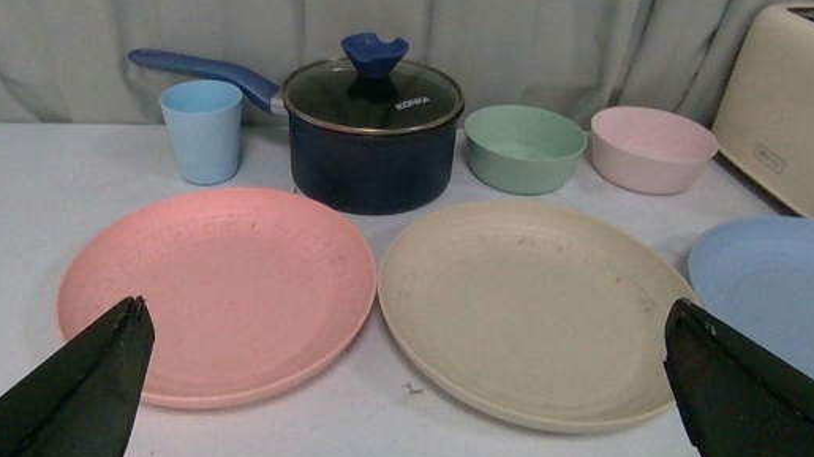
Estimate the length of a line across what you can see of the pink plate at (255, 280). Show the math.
True size ≈ 21.7 cm
Edge pixels: (59, 298), (373, 298)
Apparent size = 373 − 59 = 314 px
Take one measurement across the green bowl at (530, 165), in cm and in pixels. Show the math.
True size ≈ 11.2 cm
Edge pixels: (467, 149), (584, 149)
Apparent size = 584 − 467 = 117 px
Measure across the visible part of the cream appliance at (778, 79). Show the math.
True size ≈ 18.6 cm
Edge pixels: (778, 5), (778, 198)
Apparent size = 198 − 5 = 193 px
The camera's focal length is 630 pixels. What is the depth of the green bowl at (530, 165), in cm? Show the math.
Distance from the camera = focal length × true size / apparent size = 630 × 11.2 / 117 = 60.3 cm
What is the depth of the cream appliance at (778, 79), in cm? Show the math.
Distance from the camera = focal length × true size / apparent size = 630 × 18.6 / 193 = 60.7 cm
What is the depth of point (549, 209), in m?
0.537
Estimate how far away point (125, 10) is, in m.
0.629
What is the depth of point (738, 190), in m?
0.628
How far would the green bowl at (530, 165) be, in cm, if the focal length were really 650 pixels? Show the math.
Distance from the camera = focal length × true size / apparent size = 650 × 11.2 / 117 = 62.2 cm
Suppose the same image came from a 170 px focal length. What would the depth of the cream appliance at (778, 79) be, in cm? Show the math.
Distance from the camera = focal length × true size / apparent size = 170 × 18.6 / 193 = 16.4 cm
